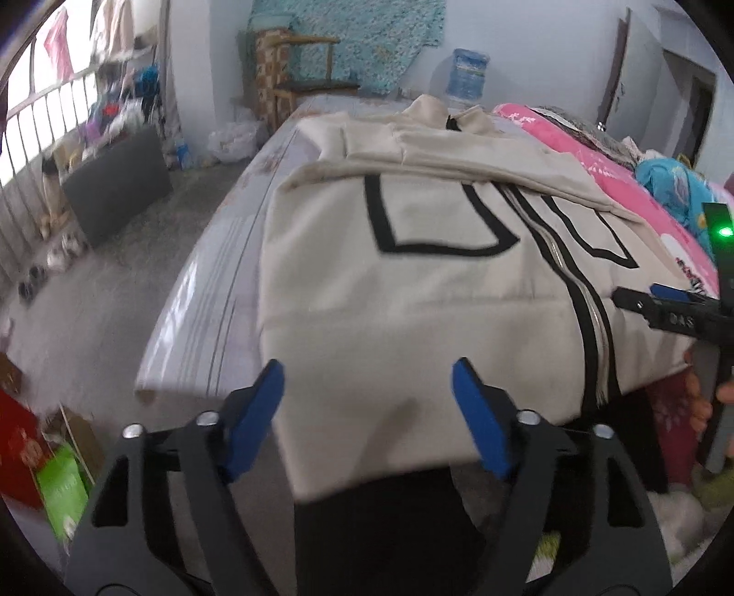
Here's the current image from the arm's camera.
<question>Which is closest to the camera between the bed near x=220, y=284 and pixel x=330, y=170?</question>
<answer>bed near x=220, y=284</answer>
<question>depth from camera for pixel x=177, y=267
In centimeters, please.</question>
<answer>83.9</answer>
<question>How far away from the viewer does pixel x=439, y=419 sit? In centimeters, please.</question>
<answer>12.6</answer>
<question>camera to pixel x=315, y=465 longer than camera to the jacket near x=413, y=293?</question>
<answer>no</answer>
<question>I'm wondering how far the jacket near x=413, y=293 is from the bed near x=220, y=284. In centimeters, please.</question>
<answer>12.7</answer>
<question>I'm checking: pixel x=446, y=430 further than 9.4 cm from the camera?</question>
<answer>yes</answer>
